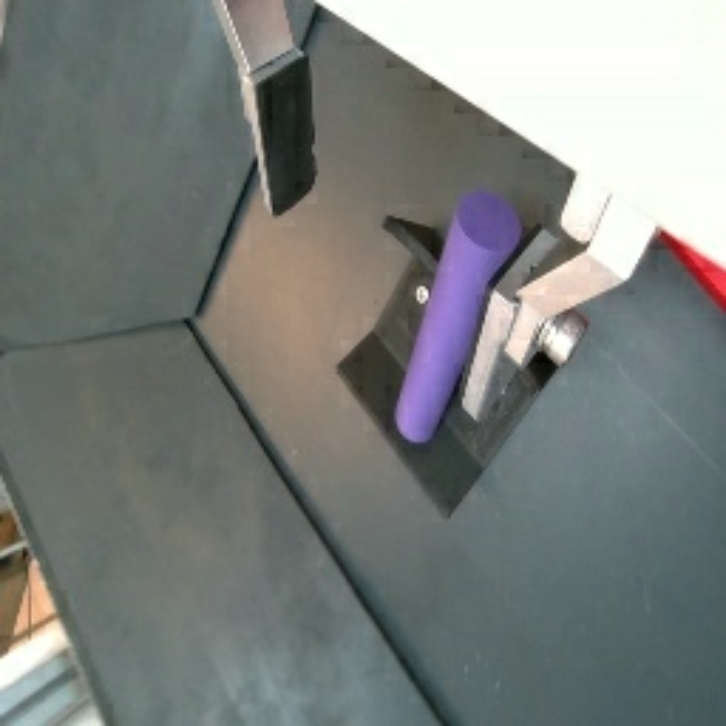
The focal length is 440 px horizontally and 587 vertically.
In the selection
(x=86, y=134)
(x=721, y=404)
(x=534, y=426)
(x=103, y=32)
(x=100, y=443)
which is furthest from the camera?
(x=100, y=443)

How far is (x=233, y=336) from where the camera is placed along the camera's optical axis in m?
0.455

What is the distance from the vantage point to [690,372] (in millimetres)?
261

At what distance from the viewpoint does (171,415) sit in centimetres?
44.9

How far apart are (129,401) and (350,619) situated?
27.6cm

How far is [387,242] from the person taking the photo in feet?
1.171

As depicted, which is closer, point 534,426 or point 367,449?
point 534,426

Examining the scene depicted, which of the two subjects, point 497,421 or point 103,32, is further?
point 103,32

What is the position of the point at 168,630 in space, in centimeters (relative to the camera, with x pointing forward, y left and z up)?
(38.1, 16.2, -17.5)

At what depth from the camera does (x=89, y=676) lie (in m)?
0.373

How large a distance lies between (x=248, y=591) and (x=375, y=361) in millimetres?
194

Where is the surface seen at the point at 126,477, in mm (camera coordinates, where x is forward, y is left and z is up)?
(426, 222, -84)

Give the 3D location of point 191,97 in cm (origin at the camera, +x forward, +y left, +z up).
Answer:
(38.5, 14.3, 17.4)

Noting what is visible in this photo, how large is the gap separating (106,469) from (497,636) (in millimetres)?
373

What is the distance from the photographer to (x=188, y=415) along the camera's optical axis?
0.449 m

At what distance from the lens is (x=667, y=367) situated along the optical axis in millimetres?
267

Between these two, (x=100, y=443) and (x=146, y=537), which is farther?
(x=100, y=443)

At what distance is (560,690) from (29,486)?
0.482m

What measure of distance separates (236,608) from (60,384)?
26.1 centimetres

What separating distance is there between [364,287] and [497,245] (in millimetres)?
176

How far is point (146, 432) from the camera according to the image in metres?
0.442

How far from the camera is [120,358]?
1.546ft

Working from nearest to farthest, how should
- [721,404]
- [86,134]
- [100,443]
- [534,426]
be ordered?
[721,404]
[534,426]
[86,134]
[100,443]
